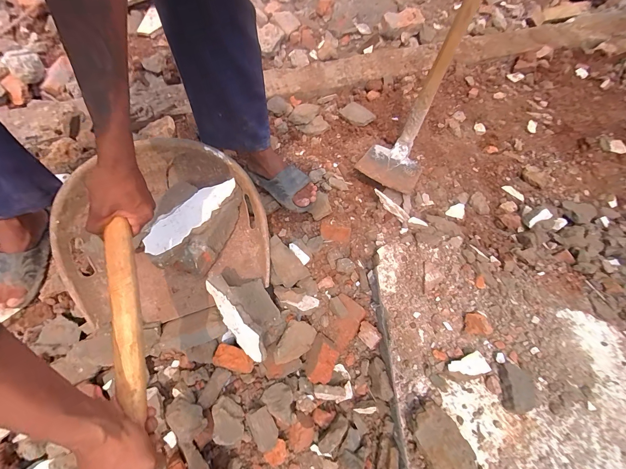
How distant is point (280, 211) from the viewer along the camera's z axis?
0.79 meters

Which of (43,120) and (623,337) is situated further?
(43,120)

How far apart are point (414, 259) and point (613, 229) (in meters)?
0.59

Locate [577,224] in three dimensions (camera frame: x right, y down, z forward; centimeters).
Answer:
(71.5, -2.8, 75.4)

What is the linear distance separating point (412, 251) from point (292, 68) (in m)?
0.85

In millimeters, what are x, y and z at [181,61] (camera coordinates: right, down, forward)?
(-250, -331, 532)

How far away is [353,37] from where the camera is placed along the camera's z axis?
114.3 centimetres

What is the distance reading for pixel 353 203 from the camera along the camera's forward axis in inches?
29.26

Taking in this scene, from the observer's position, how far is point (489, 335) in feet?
1.91

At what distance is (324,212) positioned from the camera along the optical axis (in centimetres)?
75.8

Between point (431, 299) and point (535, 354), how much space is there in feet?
0.76

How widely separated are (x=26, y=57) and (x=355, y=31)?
3.805 ft

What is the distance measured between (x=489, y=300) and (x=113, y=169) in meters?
0.74

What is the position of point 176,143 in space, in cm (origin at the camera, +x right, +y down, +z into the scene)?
(-30.6, -20.5, 62.6)

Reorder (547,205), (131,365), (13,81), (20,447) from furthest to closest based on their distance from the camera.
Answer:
(13,81)
(547,205)
(20,447)
(131,365)

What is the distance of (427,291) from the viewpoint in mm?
622

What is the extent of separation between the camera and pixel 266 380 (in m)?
0.61

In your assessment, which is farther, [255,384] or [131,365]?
[255,384]

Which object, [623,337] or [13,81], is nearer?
[623,337]

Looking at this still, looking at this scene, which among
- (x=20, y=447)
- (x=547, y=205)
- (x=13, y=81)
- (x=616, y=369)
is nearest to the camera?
(x=20, y=447)

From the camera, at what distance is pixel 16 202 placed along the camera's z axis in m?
0.56

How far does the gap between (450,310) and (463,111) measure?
0.80 meters

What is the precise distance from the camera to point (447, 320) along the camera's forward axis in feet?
1.96
